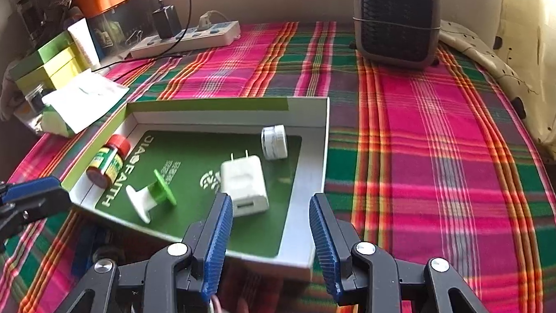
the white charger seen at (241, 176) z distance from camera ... 18.7 cm
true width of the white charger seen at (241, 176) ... 3.2 cm
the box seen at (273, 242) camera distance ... 16.5 cm
